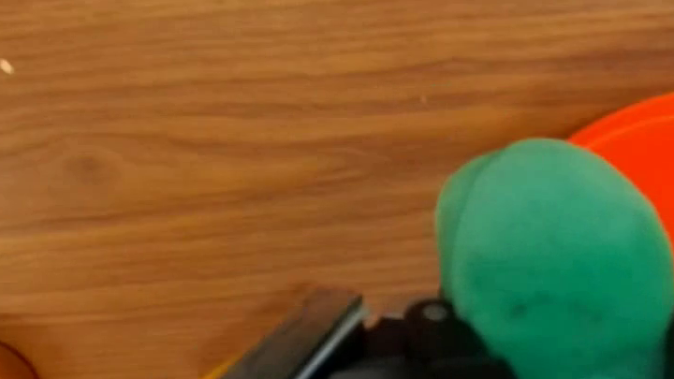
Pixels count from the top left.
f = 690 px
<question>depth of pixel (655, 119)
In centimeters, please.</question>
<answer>26.8 cm</answer>
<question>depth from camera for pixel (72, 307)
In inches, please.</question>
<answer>13.1 in</answer>
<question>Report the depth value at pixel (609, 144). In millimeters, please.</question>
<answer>274 mm</answer>
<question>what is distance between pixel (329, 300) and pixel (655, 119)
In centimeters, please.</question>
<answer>19.7 cm</answer>
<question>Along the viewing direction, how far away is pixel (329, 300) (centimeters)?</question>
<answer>12.8 cm</answer>
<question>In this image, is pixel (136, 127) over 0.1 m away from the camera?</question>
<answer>yep</answer>
